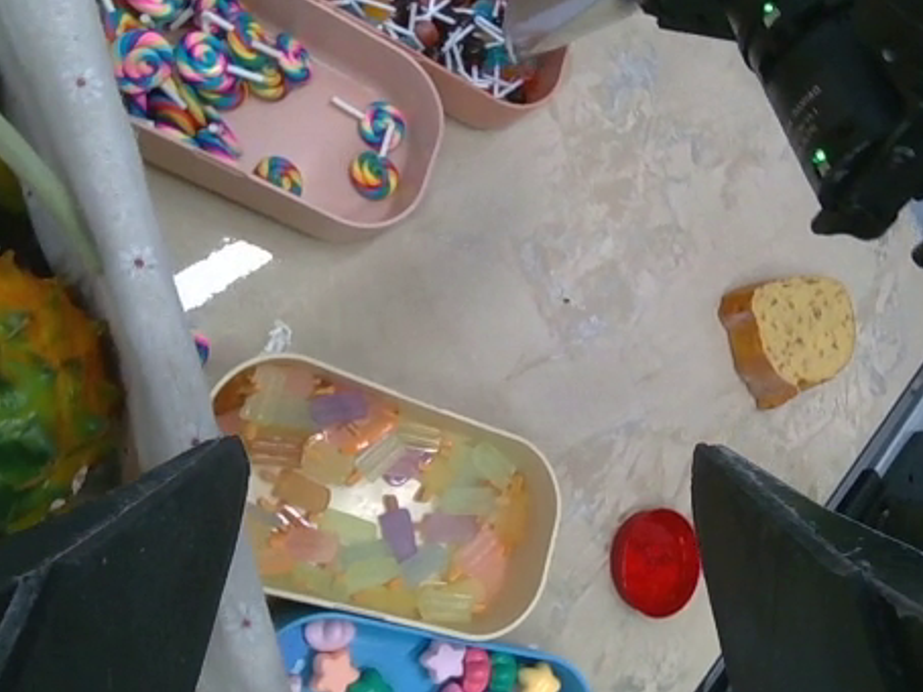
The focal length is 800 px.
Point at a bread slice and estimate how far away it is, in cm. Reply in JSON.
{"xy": [791, 328], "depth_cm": 56.3}
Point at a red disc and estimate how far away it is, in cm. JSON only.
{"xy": [655, 550], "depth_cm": 49.5}
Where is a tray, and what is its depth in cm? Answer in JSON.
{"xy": [358, 68], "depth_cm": 42.0}
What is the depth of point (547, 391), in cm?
47.5
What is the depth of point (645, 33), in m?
0.56
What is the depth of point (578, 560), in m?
0.47
